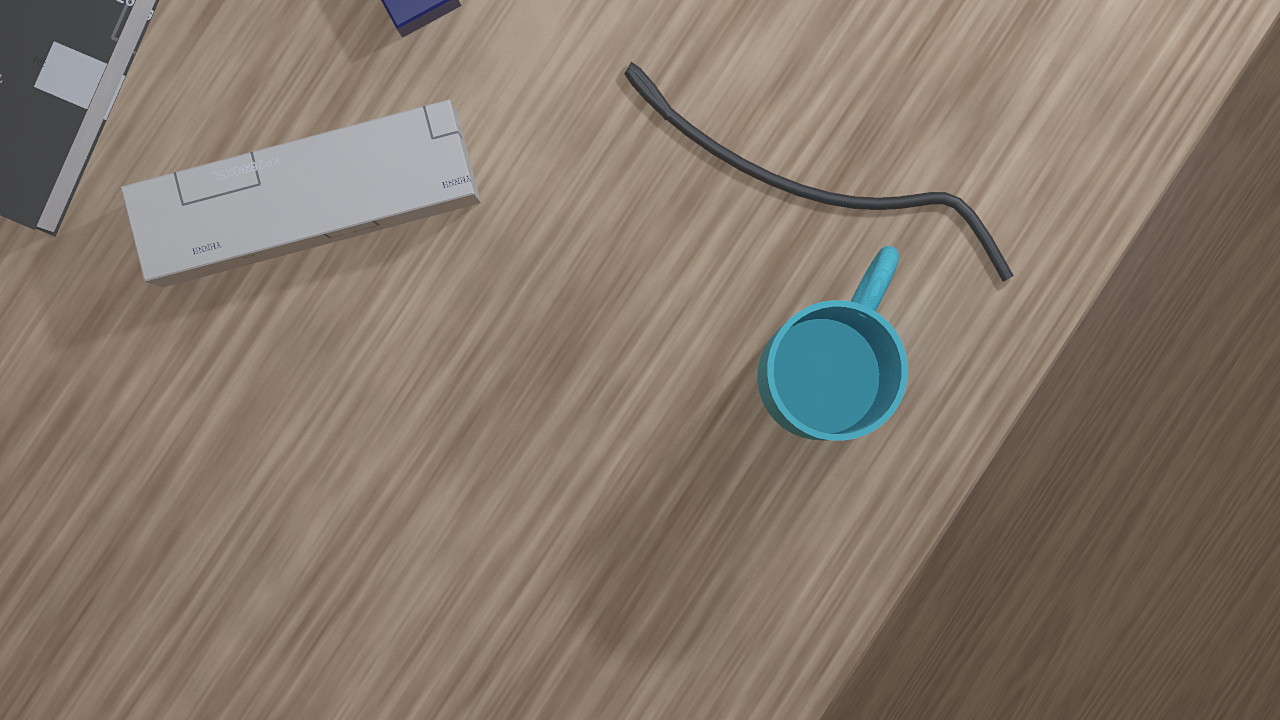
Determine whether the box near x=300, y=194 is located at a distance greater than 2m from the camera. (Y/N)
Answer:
N
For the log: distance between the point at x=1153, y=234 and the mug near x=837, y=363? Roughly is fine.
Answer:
~0.79m
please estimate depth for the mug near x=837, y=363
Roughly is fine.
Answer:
~0.94m
